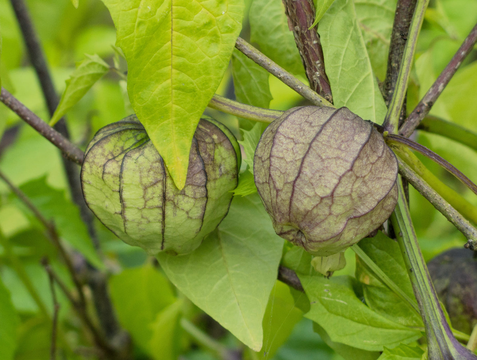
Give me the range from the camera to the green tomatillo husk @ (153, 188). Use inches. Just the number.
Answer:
7.8
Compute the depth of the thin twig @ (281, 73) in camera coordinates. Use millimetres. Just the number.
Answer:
199
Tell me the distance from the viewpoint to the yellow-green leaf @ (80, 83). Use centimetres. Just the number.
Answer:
23.4
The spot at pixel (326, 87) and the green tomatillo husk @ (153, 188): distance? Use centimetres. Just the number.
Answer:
6.5
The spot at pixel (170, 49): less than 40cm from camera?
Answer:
yes
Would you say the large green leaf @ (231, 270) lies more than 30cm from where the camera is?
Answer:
no
